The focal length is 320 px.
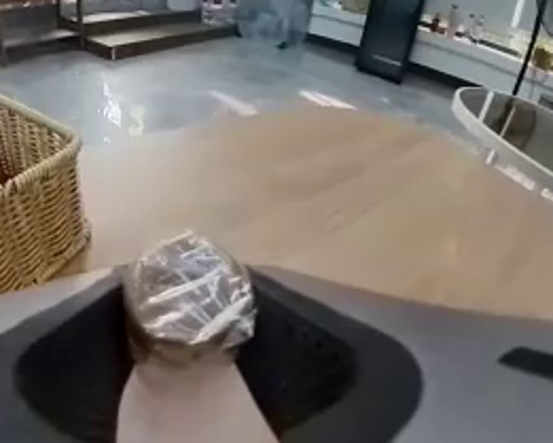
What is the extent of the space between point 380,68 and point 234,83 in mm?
1272

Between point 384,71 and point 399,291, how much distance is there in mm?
2467

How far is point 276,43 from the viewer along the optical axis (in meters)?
2.561

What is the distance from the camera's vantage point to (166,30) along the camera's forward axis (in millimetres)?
2040

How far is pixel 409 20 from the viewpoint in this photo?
2.014 m

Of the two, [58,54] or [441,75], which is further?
[441,75]

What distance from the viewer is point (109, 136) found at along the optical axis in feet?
3.524

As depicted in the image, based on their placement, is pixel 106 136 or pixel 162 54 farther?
pixel 162 54

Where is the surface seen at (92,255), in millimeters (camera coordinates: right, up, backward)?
(-136, -34, -226)

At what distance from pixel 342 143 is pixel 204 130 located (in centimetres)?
18.8

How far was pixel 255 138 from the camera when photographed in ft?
1.321

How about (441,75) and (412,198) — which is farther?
(441,75)

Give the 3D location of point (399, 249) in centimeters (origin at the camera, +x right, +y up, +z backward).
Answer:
(11.3, -2.8, -31.4)

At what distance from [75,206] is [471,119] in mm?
760

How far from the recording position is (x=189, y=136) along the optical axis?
37.4cm

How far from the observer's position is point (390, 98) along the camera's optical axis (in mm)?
2065

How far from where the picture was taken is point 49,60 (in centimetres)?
146.7

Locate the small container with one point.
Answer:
[187, 295]
